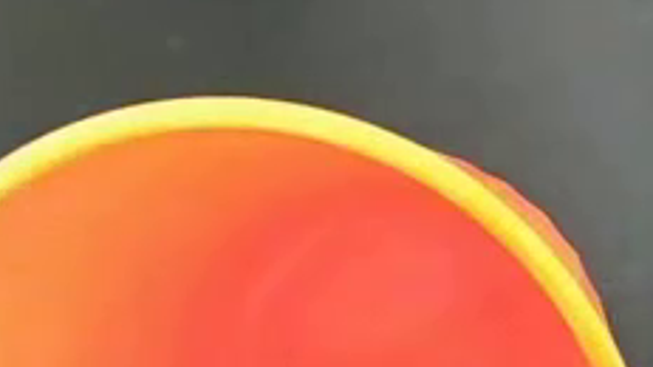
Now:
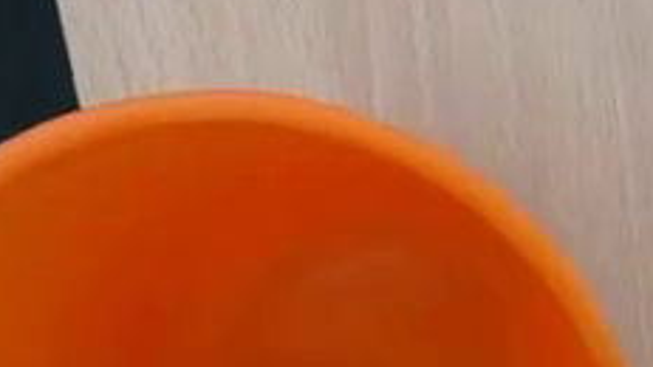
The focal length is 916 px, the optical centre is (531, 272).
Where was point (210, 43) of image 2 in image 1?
out of view
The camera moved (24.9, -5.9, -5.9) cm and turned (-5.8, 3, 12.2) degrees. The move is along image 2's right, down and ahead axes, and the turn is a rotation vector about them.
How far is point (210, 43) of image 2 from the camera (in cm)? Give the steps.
In image 1: out of view, so can't triangulate
Depth: about 17.3 cm
